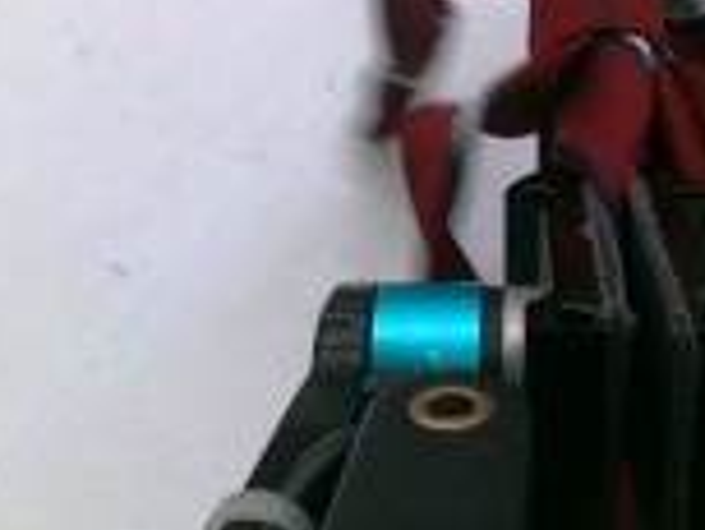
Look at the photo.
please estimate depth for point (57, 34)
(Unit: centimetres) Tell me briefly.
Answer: Estimated at 28 cm.
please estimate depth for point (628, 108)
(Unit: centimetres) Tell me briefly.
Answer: Estimated at 12 cm.
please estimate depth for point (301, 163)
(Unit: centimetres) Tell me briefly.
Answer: Estimated at 24 cm.
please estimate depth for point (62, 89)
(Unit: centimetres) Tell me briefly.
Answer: Estimated at 27 cm.
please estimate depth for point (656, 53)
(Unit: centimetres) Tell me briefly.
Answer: Estimated at 12 cm.
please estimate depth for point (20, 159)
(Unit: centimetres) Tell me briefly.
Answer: Estimated at 26 cm.
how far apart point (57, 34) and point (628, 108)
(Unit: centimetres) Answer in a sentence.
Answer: I'd say 20 cm.
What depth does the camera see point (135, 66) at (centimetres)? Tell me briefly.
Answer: Depth: 26 cm.
